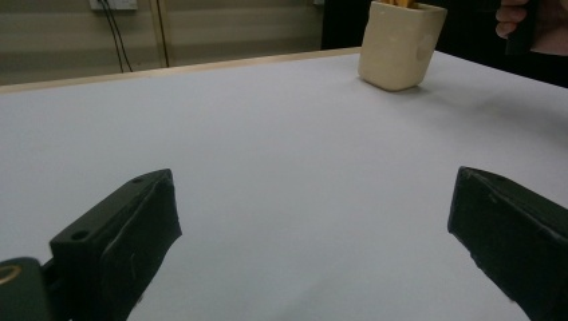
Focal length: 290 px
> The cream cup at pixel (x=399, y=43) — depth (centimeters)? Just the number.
37.9
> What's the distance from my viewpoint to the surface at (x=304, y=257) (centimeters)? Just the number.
18.3
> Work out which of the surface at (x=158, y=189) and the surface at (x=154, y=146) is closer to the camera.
surface at (x=158, y=189)
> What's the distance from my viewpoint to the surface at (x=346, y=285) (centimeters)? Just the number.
16.9
